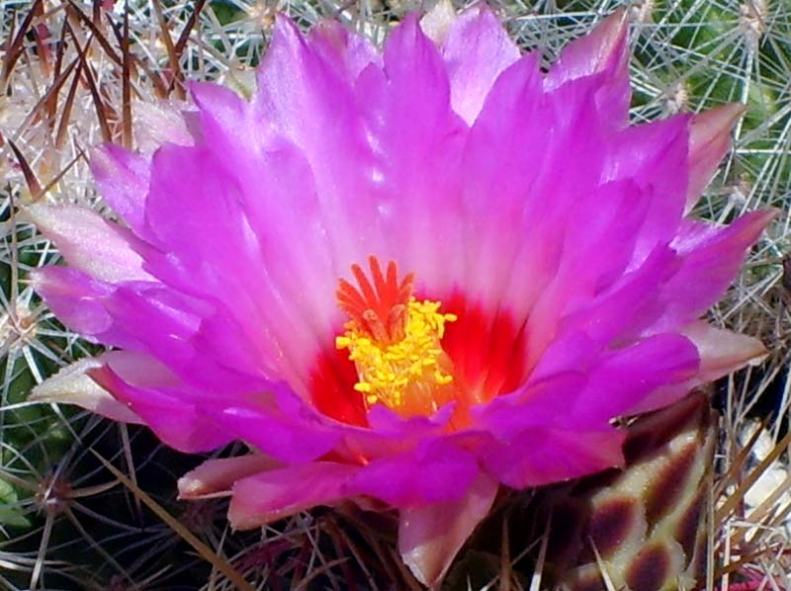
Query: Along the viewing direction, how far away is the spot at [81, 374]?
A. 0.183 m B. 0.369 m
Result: A
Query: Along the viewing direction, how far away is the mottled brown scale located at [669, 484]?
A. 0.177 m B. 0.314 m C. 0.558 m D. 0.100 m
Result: A
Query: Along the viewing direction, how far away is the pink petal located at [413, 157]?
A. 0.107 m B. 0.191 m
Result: B
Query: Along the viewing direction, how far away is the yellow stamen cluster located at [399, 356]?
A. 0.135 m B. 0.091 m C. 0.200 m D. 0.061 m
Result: C
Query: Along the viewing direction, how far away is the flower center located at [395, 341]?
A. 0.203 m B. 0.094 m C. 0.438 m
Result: A
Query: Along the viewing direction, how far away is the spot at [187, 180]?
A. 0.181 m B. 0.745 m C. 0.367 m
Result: A
